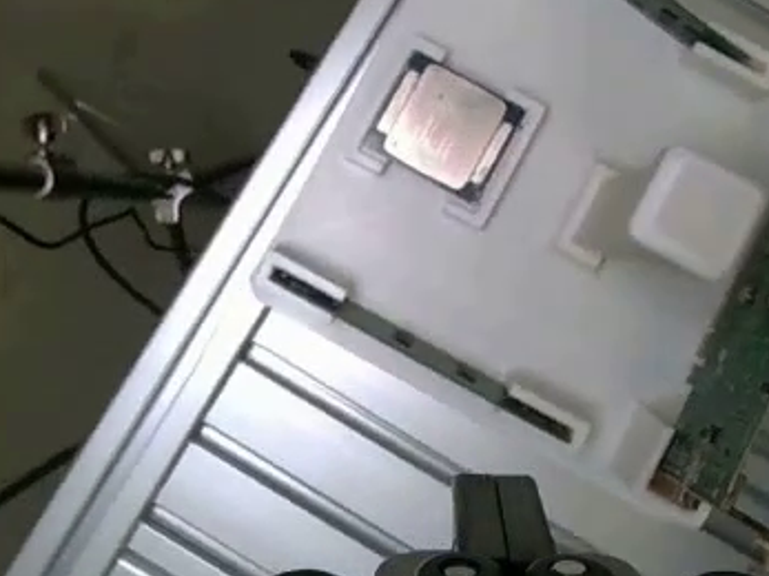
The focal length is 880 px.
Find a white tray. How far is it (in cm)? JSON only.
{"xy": [610, 74], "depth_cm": 37.1}
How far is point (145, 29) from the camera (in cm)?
125.7
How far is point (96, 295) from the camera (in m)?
1.22
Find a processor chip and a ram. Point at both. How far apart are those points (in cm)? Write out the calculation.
Processor chip: at (453, 131), depth ~ 35.6 cm
Ram: at (415, 348), depth ~ 34.6 cm
Offset in the image plane ~ 8.8 cm
Depth offset = 35.6 - 34.6 = 1.0 cm
Straight-line distance = sqrt(offset in the image plane**2 + depth offset**2) = sqrt(8.8**2 + 1.0**2) = 8.9 cm
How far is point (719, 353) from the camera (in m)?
0.34
